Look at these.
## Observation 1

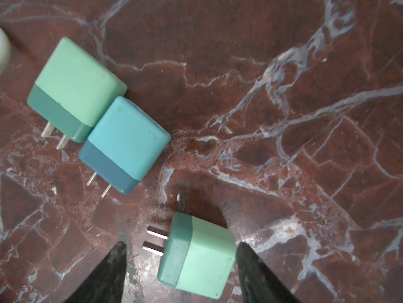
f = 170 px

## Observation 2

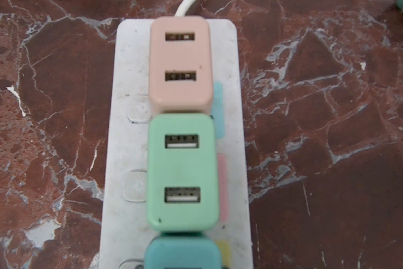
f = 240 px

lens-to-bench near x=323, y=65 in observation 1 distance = 11.4 cm
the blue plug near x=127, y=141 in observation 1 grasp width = 4.1 cm
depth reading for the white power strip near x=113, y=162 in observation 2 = 13.3 cm
